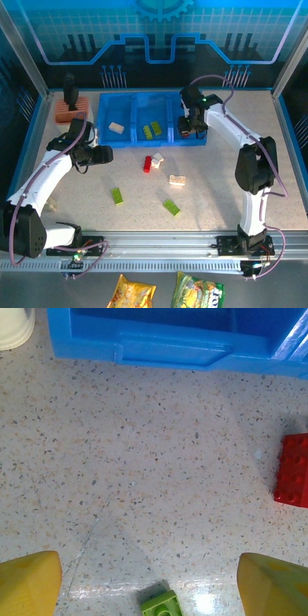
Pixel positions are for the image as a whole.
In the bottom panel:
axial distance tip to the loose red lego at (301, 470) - 5.2 inches.
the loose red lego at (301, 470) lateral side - Right.
